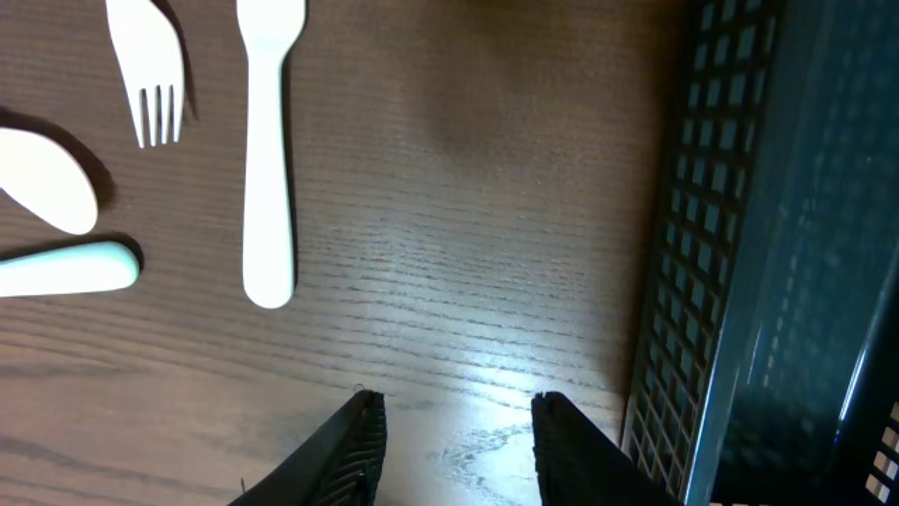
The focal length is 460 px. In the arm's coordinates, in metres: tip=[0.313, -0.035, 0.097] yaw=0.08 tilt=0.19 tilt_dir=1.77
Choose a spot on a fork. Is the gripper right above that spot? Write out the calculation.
Fork: at (142, 30)
Spot straight below the gripper: (457, 265)
Gap right in the image ≈ -0.122 m
Gap up in the image ≈ 0.095 m
Image right, in the arm's axes = (cos(yaw), sin(yaw)) = (cos(0.08), sin(0.08)) = (0.997, 0.080)
Image up, in the arm's axes = (-sin(yaw), cos(yaw)) = (-0.080, 0.997)
Move = gap right × image right + gap up × image up = -0.122 × (0.997, 0.080) + 0.095 × (-0.080, 0.997) = (-0.129, 0.085) m
New position = tip + move = (0.313, -0.035) + (-0.129, 0.085) = (0.184, 0.050) m
Length of the move = √((-0.129)² + 0.085²) = 0.154 m
Lined up (within 0.02 m)? 0.154 ≥ 0.02, so no
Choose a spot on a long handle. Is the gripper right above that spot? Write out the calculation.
Long handle: at (267, 226)
Spot straight below the gripper: (457, 265)
Gap right in the image ≈ -0.081 m
Gap up in the image ≈ 0.018 m
Image right, in the arm's axes = (cos(yaw), sin(yaw)) = (cos(0.08), sin(0.08)) = (0.997, 0.080)
Image up, in the arm's axes = (-sin(yaw), cos(yaw)) = (-0.080, 0.997)
Move = gap right × image right + gap up × image up = -0.081 × (0.997, 0.080) + 0.018 × (-0.080, 0.997) = (-0.082, 0.011) m
New position = tip + move = (0.313, -0.035) + (-0.082, 0.011) = (0.231, -0.024) m
Length of the move = √((-0.082)² + 0.011²) = 0.083 m
Lined up (within 0.02 m)? 0.083 ≥ 0.02, so no
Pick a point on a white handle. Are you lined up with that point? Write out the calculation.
White handle: at (92, 267)
Spot straight below the gripper: (457, 265)
Gap right in the image ≈ -0.162 m
Gap up in the image ≈ -0.001 m
Image right, in the arm's axes = (cos(yaw), sin(yaw)) = (cos(0.08), sin(0.08)) = (0.997, 0.080)
Image up, in the arm's axes = (-sin(yaw), cos(yaw)) = (-0.080, 0.997)
Move = gap right × image right + gap up × image up = -0.162 × (0.997, 0.080) + (-0.001) × (-0.080, 0.997) = (-0.161, -0.014) m
New position = tip + move = (0.313, -0.035) + (-0.161, -0.014) = (0.152, -0.049) m
Length of the move = √((-0.161)² + (-0.014)²) = 0.162 m
Lined up (within 0.02 m)? 0.162 ≥ 0.02, so no
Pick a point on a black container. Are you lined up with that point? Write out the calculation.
Black container: at (763, 422)
Spot straight below the gripper: (457, 265)
Gap right in the image ≈ 0.146 m
Gap up in the image ≈ -0.074 m
Image right, in the arm's axes = (cos(yaw), sin(yaw)) = (cos(0.08), sin(0.08)) = (0.997, 0.080)
Image up, in the arm's axes = (-sin(yaw), cos(yaw)) = (-0.080, 0.997)
Move = gap right × image right + gap up × image up = 0.146 × (0.997, 0.080) + (-0.074) × (-0.080, 0.997) = (0.151, -0.062) m
New position = tip + move = (0.313, -0.035) + (0.151, -0.062) = (0.464, -0.097) m
Length of the move = √(0.151² + (-0.062)²) = 0.163 m
Lined up (within 0.02 m)? 0.163 ≥ 0.02, so no
